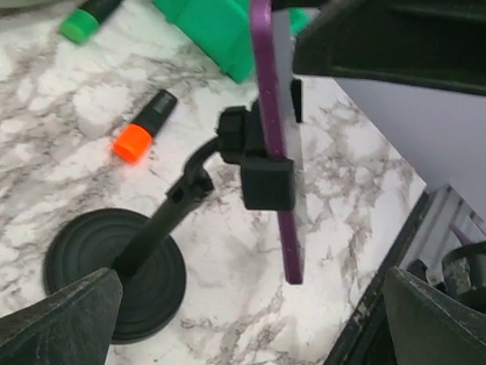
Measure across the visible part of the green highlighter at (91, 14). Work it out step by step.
Physical span ≈ 2.8 cm
Edges: (81, 3), (101, 24)
Apparent span = √((101 - 81)² + (24 - 3)²) = 29 px
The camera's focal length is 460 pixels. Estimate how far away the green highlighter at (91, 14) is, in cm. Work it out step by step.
Depth = focal length × physical span / apparent span = 460 × 2.8 / 29 = 44.4 cm
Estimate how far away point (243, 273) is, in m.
0.443
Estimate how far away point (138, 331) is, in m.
0.351
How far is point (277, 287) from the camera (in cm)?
45.9
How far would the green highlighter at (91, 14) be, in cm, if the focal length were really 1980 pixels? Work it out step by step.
Depth = focal length × physical span / apparent span = 1980 × 2.8 / 29 = 191.2 cm
